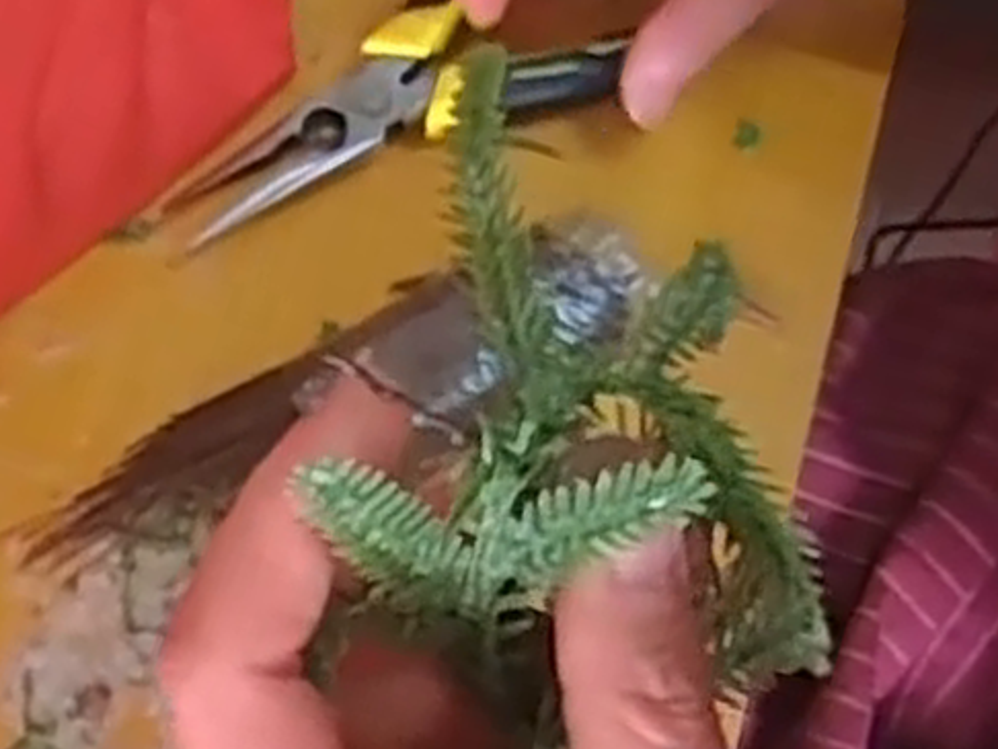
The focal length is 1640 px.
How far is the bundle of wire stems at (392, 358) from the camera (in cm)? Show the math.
Endpoints: (27, 561), (623, 235)
Real size ≈ 16.1 cm
Apparent size = √((623 - 27)² + (561 - 235)²) = 679 px
Distance from the camera = focal length · real size / apparent size = 1640 · 16.1 / 679 = 38.9 cm
